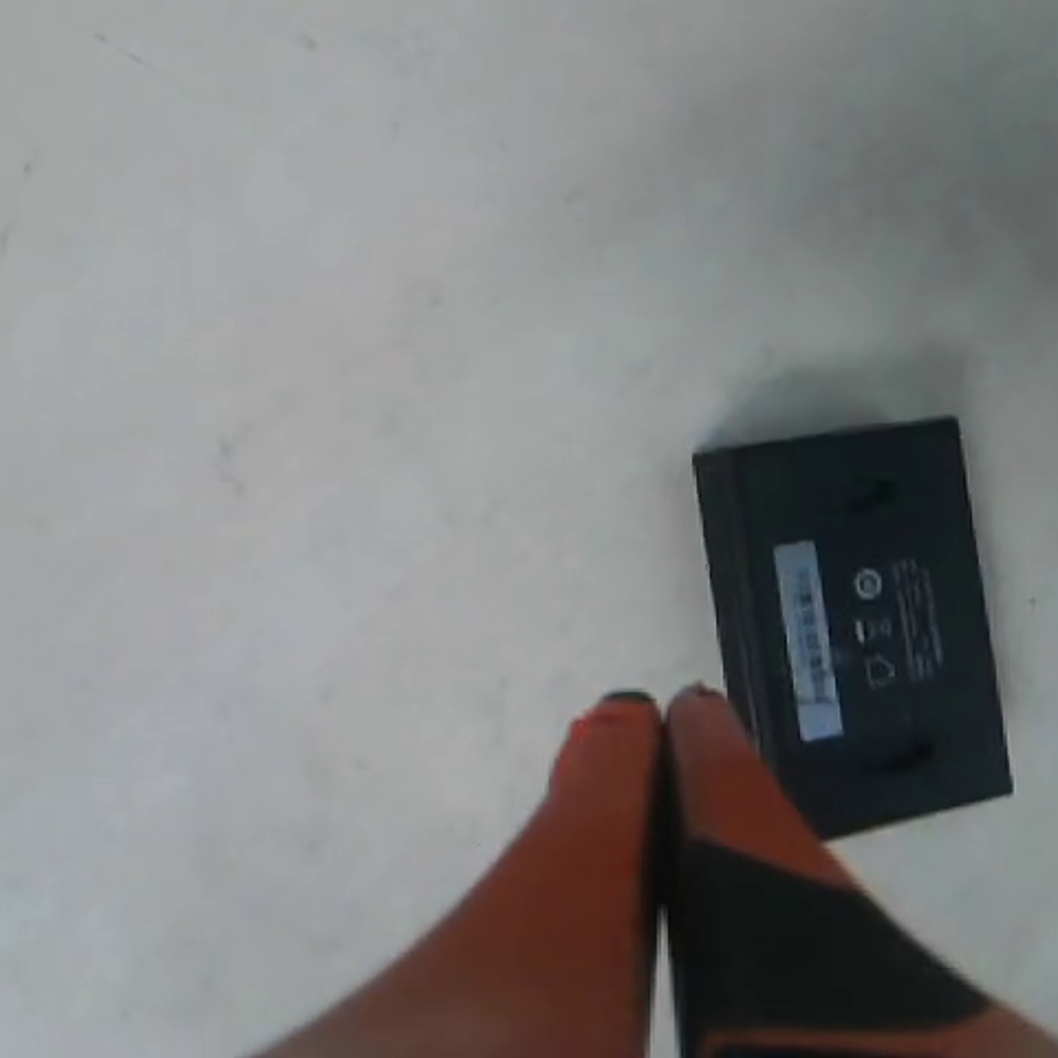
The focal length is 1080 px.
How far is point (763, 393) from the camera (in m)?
0.239
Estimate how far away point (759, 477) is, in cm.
21.3
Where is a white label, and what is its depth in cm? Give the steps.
Position in the image: (796, 560)
Edge pixels: (793, 543), (822, 736)
Size in pixels = sqrt((822 - 793)^2 + (736 - 543)^2) = 195 px
Physical size ≈ 3.9 cm
Depth = focal length * physical size / size in pixels = 1080 * 3.9 / 195 = 21.6 cm
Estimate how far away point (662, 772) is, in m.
0.099
